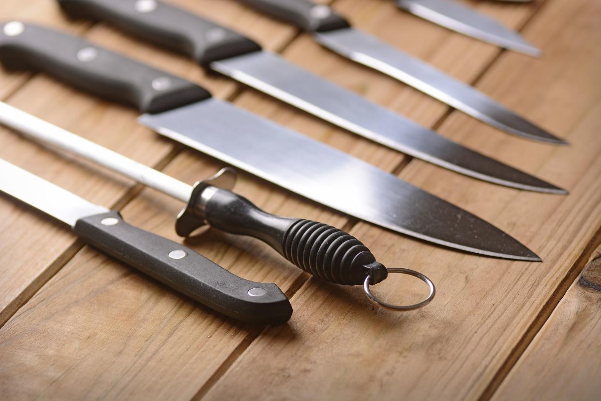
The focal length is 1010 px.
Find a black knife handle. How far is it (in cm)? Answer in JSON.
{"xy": [185, 271], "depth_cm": 45.5}
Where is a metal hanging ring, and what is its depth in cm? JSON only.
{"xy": [398, 306], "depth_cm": 45.0}
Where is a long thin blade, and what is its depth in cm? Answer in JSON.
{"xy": [329, 177], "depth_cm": 51.8}
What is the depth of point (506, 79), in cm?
59.3
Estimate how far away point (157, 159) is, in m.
0.554
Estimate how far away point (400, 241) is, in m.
0.492
